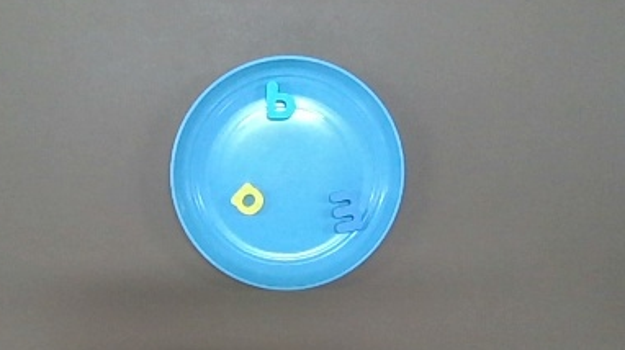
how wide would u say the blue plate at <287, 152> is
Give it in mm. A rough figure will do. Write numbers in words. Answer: One hundred ninety-five millimetres
